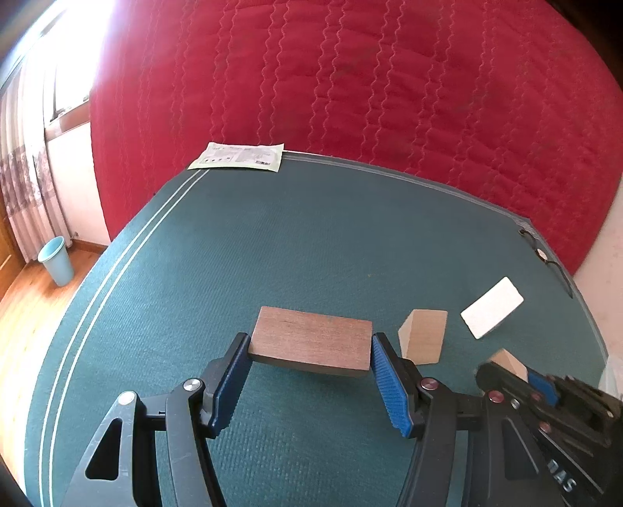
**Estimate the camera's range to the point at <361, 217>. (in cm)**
approximately 27.1 cm

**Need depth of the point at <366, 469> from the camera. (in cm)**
approximately 10.0 cm

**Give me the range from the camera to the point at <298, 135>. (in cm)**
approximately 39.5 cm

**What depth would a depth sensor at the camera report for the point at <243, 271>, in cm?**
approximately 18.9 cm

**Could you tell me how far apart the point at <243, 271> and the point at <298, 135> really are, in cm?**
approximately 32.8 cm

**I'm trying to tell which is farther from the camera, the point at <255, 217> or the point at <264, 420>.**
the point at <255, 217>

